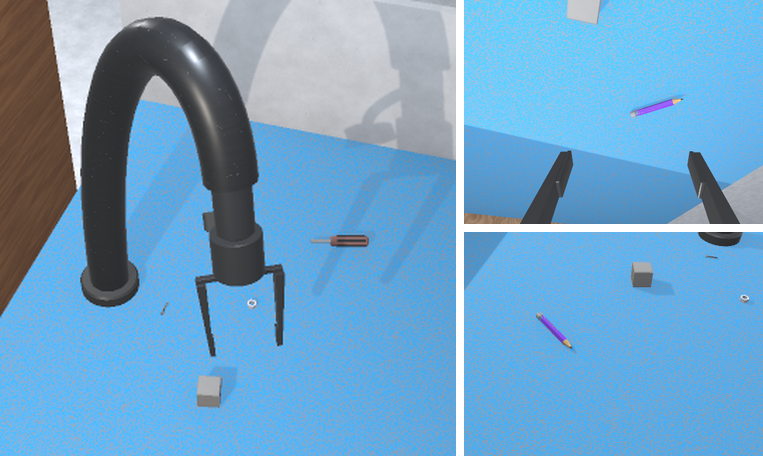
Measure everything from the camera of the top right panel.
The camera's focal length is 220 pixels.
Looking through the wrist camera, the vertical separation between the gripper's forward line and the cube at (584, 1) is 9.0 cm up.
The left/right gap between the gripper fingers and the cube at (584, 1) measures 4.4 cm left.
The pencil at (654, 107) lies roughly 20.7 cm from the fingertips.
